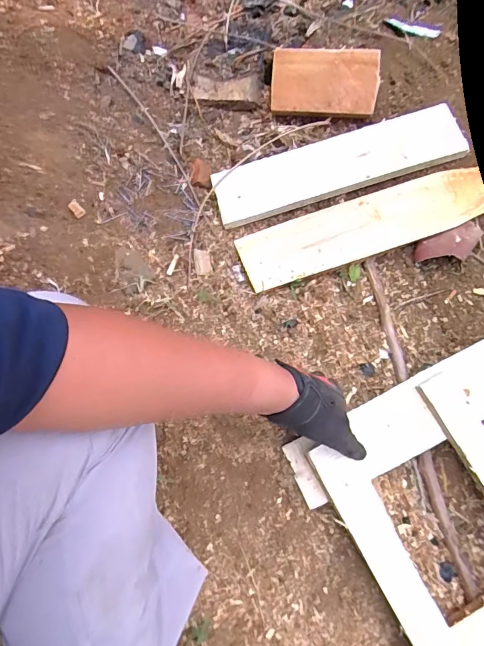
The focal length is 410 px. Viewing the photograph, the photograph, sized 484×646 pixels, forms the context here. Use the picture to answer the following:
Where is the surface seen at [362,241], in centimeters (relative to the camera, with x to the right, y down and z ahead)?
(17.6, -12.0, 59.8)

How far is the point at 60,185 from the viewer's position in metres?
0.592

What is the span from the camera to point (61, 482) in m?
0.329

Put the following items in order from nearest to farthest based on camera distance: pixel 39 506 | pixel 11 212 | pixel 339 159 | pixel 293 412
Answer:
pixel 39 506 → pixel 293 412 → pixel 11 212 → pixel 339 159

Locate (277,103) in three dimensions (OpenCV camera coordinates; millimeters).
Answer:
(59, -362, 675)

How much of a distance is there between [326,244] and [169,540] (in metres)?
0.437

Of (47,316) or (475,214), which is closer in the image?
(47,316)

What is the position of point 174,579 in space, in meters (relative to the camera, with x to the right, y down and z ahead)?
(-0.071, 0.269, 0.428)

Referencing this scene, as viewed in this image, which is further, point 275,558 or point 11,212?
point 11,212

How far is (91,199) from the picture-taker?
597mm

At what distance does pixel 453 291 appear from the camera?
1.980 ft

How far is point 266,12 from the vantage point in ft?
2.504

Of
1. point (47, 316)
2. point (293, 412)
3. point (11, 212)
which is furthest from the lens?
point (11, 212)

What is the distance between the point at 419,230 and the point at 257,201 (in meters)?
0.242

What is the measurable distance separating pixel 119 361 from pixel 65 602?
20.2 centimetres

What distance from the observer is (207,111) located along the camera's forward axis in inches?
27.66

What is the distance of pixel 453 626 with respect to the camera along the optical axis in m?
0.489

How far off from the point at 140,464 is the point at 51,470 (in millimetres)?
78

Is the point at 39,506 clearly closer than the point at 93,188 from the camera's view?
Yes

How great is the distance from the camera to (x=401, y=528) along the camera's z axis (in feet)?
1.769

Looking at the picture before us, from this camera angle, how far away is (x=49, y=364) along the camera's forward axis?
276 millimetres

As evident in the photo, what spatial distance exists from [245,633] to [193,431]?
233mm

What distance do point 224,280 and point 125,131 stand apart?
11.59 inches
